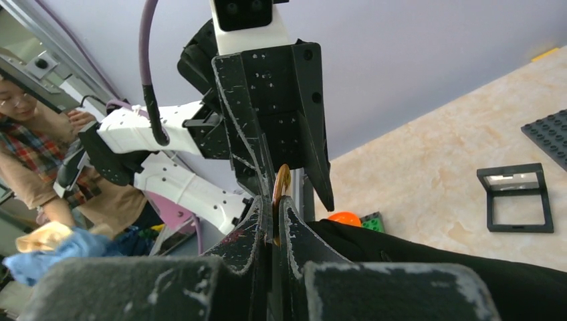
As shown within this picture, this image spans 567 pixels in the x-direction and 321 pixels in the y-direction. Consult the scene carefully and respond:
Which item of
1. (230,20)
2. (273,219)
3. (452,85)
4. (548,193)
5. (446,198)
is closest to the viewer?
(273,219)

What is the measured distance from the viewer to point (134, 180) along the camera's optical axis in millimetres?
492

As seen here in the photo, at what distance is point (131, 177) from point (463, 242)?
0.533 metres

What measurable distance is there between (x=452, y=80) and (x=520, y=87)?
0.145 m

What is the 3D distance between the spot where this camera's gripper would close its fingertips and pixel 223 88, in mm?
99

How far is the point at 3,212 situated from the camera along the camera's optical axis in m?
3.518

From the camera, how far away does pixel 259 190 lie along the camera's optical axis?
0.211m

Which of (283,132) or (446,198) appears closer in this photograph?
(283,132)

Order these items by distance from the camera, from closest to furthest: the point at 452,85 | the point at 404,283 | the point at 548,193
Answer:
the point at 404,283 → the point at 548,193 → the point at 452,85

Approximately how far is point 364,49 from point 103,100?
26.12 inches

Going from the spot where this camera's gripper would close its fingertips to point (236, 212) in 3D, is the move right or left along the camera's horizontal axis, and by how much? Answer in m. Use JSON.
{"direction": "left", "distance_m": 0.081}

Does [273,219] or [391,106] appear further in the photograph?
[391,106]

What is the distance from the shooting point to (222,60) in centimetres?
20.3

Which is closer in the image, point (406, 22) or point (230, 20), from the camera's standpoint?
point (230, 20)

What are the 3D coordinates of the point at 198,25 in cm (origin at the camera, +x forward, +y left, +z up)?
(63.2, 18.8, 30.2)

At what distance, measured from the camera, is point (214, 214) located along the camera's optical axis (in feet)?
1.682

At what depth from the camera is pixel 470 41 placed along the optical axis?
0.631 m

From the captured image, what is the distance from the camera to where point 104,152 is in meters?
0.443

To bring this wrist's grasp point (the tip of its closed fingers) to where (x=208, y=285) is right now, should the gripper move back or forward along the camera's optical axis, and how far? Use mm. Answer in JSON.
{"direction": "back", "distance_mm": 117}

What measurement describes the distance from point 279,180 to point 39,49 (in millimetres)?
810

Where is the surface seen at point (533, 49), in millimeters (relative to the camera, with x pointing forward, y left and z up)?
(634, -554, 251)

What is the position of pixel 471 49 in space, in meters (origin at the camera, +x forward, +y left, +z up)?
(0.640, -0.421, 0.252)

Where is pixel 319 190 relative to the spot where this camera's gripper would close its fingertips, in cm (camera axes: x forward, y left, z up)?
(4.3, -2.7, 0.2)

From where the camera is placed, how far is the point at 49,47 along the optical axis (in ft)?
2.154

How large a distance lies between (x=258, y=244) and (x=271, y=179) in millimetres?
100

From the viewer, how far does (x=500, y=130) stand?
516mm

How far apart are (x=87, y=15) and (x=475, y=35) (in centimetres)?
85.4
